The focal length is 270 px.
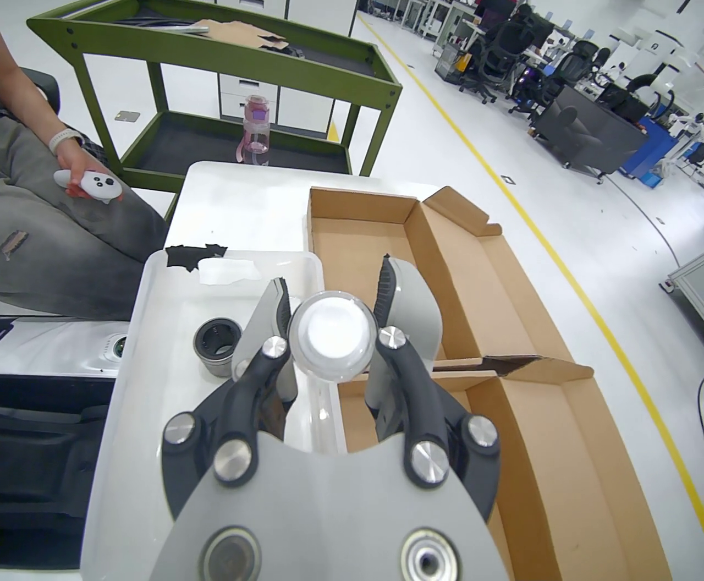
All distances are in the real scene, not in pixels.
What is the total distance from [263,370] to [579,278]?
2253 millimetres

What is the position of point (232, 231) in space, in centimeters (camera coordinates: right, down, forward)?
(-19.2, -8.9, 46.4)

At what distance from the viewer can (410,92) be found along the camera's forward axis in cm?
291.0

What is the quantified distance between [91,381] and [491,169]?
109.50 inches

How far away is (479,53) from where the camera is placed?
3360 millimetres

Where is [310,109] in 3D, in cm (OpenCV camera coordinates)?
(-21.3, -119.3, 177.6)

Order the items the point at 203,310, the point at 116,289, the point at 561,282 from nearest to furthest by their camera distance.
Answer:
1. the point at 203,310
2. the point at 116,289
3. the point at 561,282

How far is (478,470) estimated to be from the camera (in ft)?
0.201

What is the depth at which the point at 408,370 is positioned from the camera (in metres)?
0.079

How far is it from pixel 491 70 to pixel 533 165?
1960 mm

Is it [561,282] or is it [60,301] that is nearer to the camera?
[60,301]

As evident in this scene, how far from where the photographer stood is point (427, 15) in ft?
15.155

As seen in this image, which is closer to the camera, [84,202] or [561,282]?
[84,202]

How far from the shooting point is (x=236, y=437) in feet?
0.202

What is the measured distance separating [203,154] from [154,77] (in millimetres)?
257

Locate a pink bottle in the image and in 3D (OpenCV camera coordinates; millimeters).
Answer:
(254, 129), at (-250, -441, 747)

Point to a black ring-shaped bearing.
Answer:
(219, 341)

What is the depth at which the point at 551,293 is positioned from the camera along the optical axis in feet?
4.884

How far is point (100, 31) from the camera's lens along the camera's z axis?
1.373ft
